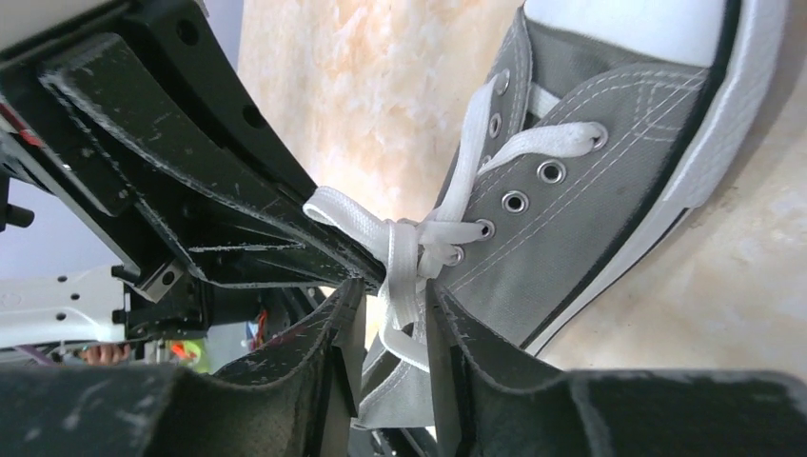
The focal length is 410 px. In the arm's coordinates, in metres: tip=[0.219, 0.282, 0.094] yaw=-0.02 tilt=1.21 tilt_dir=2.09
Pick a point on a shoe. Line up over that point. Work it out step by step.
Shoe: at (609, 118)
Spot straight below the gripper: (461, 284)
Offset right in the image: about 0.062 m
Offset up in the image: about 0.053 m
Image right, in the arm's axes = (cos(yaw), sin(yaw)) = (cos(-0.02), sin(-0.02)) = (1.000, -0.020)
Image up, in the arm's axes = (-sin(yaw), cos(yaw)) = (0.020, 1.000)
Move = offset right * image right + offset up * image up = 0.062 * (1.000, -0.020) + 0.053 * (0.020, 1.000) = (0.063, 0.052) m
New position = tip + move = (0.219, 0.282) + (0.063, 0.052) = (0.282, 0.334) m
Distance to move = sqrt(0.063^2 + 0.052^2) = 0.082 m
Already lined up (within 0.02 m)? 0.082 >= 0.02, so no
